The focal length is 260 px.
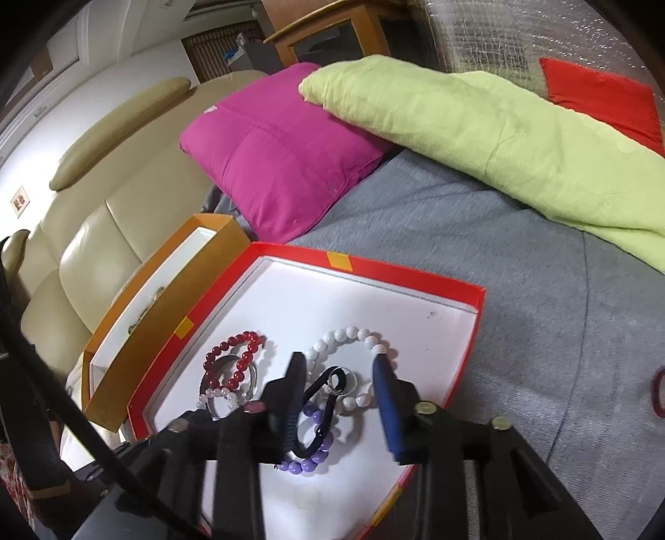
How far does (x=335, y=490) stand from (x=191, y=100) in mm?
892

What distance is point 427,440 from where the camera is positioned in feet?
0.212

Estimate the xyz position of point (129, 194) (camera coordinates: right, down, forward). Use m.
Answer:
(-0.454, -0.215, 0.388)

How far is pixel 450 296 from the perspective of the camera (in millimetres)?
169

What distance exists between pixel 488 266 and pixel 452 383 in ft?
0.405

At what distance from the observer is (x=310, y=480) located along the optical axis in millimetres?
132

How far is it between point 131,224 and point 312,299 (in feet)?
1.492

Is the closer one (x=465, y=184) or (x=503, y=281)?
(x=503, y=281)

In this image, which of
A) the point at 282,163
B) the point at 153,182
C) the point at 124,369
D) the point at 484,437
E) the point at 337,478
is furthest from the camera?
the point at 153,182

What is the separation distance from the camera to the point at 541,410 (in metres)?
0.115

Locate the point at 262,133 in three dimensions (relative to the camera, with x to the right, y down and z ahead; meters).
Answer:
(-0.112, -0.240, 0.319)

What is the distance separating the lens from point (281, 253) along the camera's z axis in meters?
0.278

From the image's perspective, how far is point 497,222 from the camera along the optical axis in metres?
0.228

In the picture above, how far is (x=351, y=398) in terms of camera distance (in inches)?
6.13

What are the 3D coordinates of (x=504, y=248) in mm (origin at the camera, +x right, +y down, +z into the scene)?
(161, -43, 206)

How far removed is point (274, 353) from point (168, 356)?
0.144 m

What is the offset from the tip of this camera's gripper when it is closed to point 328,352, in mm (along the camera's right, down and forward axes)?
(-8, 9, 61)

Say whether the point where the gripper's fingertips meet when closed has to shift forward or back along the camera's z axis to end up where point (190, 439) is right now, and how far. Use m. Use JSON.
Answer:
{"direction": "back", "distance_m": 0.065}

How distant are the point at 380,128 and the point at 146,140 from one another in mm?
593

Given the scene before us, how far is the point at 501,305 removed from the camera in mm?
175

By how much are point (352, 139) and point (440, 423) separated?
36.6 centimetres

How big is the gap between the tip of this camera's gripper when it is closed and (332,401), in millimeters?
39

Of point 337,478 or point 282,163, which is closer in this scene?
point 337,478

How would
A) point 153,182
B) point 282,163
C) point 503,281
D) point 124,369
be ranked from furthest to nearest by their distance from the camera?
point 153,182, point 282,163, point 124,369, point 503,281

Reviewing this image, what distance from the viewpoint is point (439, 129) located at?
227 millimetres

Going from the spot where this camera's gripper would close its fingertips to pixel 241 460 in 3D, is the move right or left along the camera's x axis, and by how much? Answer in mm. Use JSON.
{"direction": "left", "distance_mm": 27}

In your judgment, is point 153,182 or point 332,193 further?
point 153,182
